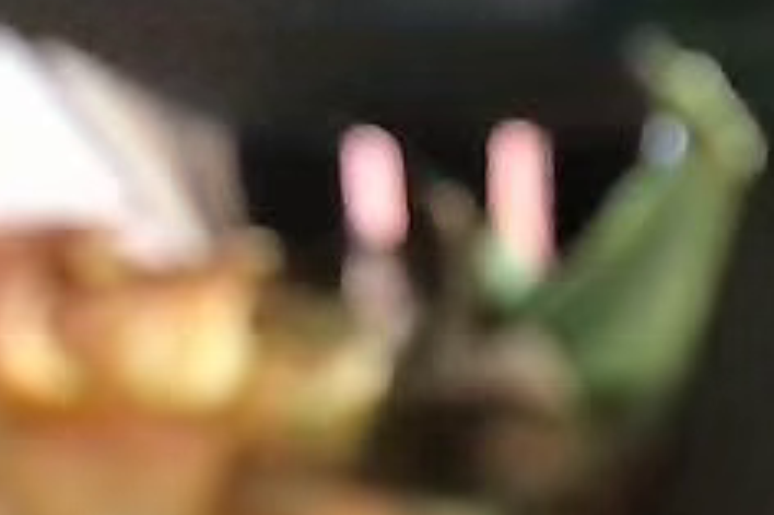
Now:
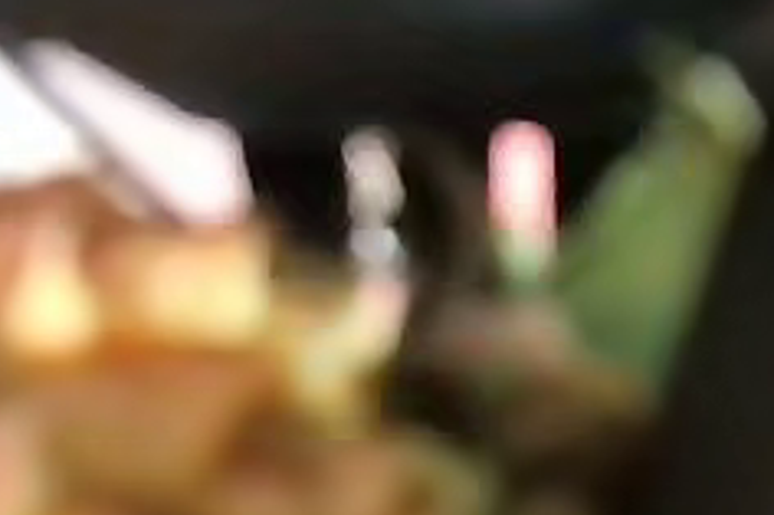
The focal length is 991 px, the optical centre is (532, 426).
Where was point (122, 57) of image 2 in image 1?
on the gripper
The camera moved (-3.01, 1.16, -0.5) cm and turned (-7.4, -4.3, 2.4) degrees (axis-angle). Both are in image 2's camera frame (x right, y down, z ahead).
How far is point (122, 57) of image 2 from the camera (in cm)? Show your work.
Same point in image 1: it moves with the camera, so can't triangulate
Estimated depth ≈ 6.1 cm
